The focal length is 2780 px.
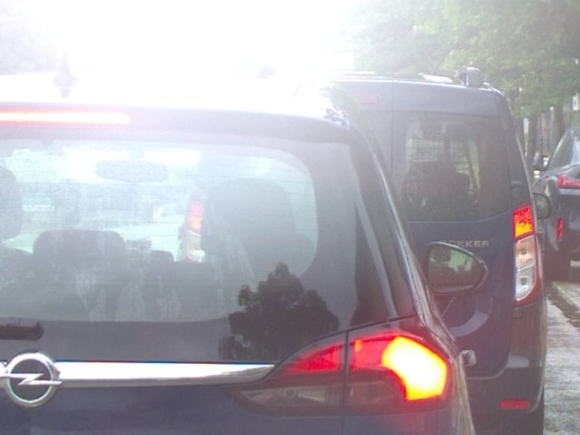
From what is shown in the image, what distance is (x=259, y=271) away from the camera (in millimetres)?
5292

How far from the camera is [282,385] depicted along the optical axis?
5.36 meters

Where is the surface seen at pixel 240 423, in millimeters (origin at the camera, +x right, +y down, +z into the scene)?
(-95, 398, 5425)

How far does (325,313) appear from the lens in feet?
17.5

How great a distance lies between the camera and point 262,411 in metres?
5.29

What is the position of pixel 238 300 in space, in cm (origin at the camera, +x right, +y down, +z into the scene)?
(-10, 16, 557)

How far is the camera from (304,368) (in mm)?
5286

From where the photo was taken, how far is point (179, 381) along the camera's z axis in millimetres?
5313

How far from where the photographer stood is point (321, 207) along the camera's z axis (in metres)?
5.44

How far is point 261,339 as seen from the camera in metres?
5.37

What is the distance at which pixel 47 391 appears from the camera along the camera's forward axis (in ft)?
17.0
